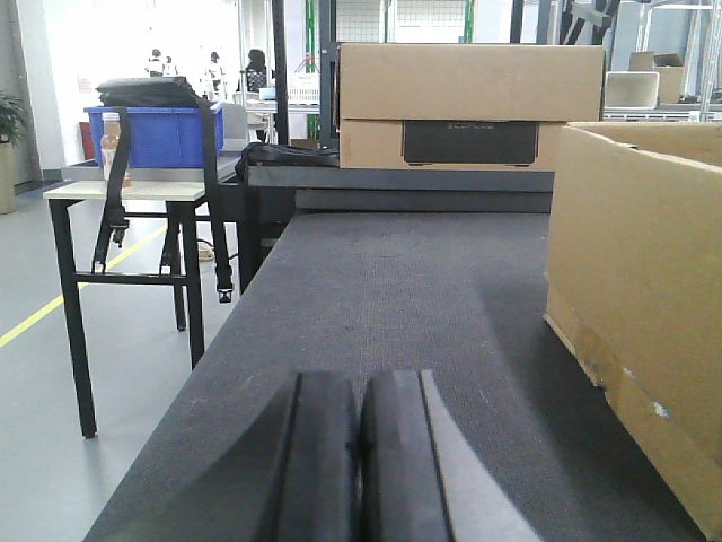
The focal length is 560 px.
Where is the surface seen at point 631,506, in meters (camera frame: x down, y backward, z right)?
(0.153, -0.329, 0.166)

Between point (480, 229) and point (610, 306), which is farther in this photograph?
point (480, 229)

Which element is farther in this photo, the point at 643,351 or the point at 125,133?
the point at 125,133

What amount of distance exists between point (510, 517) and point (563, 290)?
18.87 inches

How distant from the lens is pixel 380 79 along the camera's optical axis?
1.003m

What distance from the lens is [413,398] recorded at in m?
0.092

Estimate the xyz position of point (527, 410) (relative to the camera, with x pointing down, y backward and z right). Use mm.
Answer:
(124, -423, 136)

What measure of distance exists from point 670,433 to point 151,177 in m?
1.523

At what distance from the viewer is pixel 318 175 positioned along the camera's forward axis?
1.038 metres

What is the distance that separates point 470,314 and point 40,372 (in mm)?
2007

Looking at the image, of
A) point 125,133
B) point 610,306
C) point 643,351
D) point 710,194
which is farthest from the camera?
point 125,133

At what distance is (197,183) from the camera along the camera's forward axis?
5.226 ft

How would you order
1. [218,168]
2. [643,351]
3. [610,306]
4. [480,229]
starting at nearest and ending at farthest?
[643,351]
[610,306]
[480,229]
[218,168]

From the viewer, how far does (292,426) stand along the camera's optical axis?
8.6cm

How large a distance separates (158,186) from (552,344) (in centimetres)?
126.0

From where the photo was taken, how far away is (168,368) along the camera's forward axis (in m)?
2.083

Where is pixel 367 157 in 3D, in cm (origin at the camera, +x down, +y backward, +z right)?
(-16.6, -103.4, 3.6)

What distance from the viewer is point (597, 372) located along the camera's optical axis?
1.460 ft

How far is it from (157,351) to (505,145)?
1.679m

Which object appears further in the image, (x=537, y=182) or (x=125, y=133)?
(x=125, y=133)

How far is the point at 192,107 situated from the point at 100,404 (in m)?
1.040

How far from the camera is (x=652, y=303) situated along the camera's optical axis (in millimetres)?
347

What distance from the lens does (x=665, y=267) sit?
332mm
